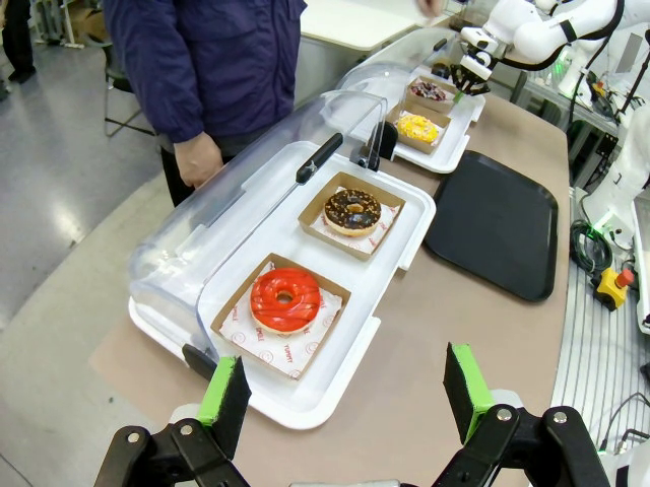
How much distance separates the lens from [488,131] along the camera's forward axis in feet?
2.817

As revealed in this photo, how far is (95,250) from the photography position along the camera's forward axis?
4.664 feet

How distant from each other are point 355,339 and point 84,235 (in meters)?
1.577

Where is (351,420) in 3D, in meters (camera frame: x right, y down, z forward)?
(0.024, 0.192, 0.418)

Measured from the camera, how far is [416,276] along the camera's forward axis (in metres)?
0.557

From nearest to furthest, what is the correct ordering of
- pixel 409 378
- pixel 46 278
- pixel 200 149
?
pixel 409 378, pixel 200 149, pixel 46 278

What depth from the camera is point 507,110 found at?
96.6cm

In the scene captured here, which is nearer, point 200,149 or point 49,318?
point 200,149

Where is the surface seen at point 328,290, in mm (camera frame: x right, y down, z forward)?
(-5, 39, 501)

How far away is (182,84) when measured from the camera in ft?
1.605

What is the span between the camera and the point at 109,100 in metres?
2.119

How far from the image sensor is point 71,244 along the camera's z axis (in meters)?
1.422

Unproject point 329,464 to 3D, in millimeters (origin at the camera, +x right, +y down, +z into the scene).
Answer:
(-3, 235, 383)

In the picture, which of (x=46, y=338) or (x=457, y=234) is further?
(x=46, y=338)

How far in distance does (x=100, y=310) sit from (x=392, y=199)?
1.255m

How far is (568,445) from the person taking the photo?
7.3cm

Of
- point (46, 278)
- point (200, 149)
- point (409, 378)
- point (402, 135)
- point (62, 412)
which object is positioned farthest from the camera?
point (46, 278)

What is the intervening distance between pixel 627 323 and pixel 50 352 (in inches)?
74.96

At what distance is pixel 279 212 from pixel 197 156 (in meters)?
0.176

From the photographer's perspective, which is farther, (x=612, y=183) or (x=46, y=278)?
(x=46, y=278)

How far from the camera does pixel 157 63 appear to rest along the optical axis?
45.1cm

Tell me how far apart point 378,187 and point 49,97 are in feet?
10.372

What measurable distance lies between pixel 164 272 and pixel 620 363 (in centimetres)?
89.2
